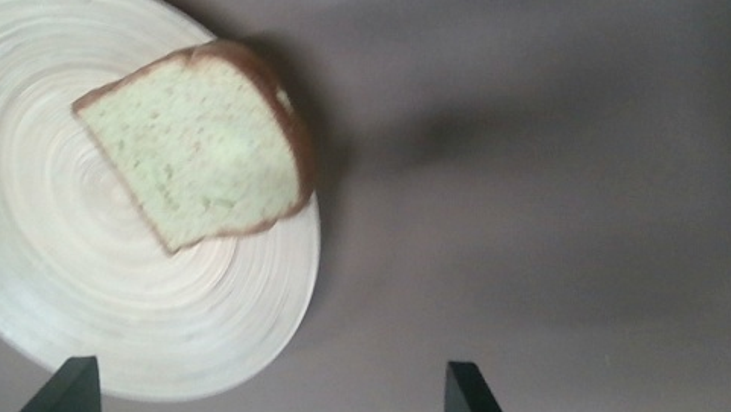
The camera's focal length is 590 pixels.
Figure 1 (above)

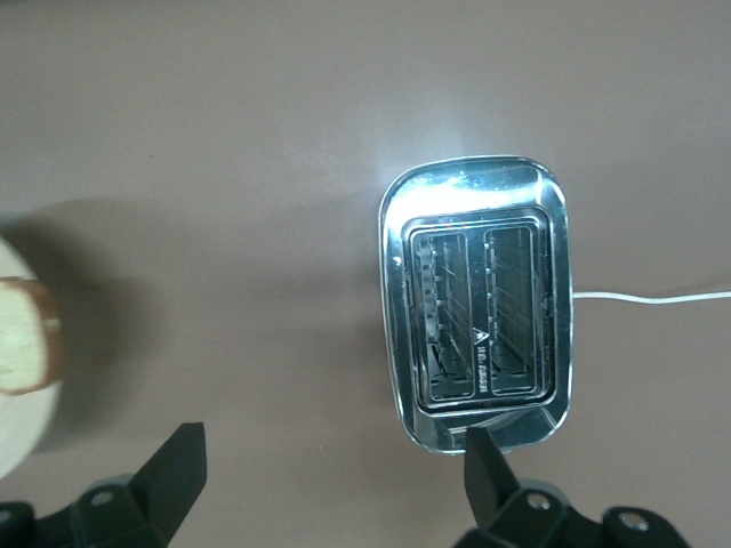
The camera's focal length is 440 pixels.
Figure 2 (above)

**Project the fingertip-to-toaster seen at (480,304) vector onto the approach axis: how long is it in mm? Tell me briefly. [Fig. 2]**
209 millimeters in the pointing direction.

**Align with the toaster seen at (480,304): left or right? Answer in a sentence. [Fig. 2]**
I'm going with right.

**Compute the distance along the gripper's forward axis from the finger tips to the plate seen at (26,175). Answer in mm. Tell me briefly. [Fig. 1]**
262 millimeters ahead.

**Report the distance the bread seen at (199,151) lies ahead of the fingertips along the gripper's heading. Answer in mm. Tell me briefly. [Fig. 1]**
The bread seen at (199,151): 183 millimeters.

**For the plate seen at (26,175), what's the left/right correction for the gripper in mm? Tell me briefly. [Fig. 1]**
195 millimeters to the left, approximately.

